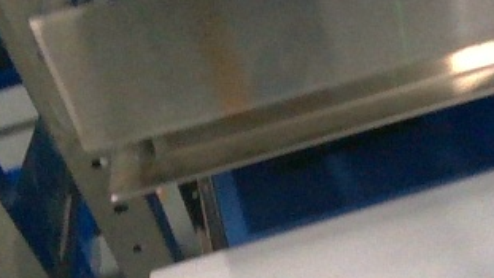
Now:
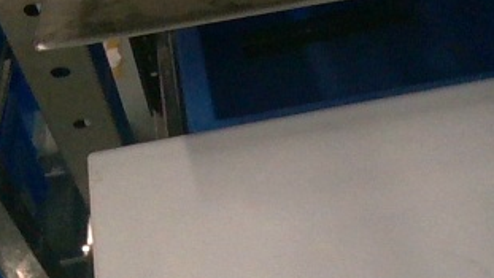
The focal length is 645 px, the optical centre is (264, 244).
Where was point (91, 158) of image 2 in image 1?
[152, 274]
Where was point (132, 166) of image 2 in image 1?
[184, 277]
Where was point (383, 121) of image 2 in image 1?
[381, 222]
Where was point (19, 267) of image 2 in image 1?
out of view
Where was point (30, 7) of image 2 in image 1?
[96, 162]
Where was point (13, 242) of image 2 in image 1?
out of view
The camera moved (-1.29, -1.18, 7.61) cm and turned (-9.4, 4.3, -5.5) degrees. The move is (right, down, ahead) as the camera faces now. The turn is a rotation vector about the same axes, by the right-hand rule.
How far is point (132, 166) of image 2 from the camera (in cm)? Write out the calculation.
Match in image 1: (184, 277)
Lens distortion: small
Corrected for the turn = (184, 277) rotated by (9.4, -4.3, 5.5) degrees = (136, 160)
Disparity in y = 160 - 166 = -6 px, too small to triangulate
Depth ≈ 31.7 cm
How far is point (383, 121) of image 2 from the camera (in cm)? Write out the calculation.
Match in image 1: (381, 222)
Lens distortion: small
Corrected for the turn = (381, 222) rotated by (9.4, -4.3, 5.5) degrees = (340, 125)
Disparity in x = 340 - 383 = -43 px
Pixels from centre = 340 - 264 = 76 px
Depth = (focal length × move right - pixels from centre × move ahead) / disparity = (645 × (-1.29) - 76 × 7.61) / (-43) = (-832.05 - 578.36) / (-43) = -1410.41 / (-43) = 32.8 cm
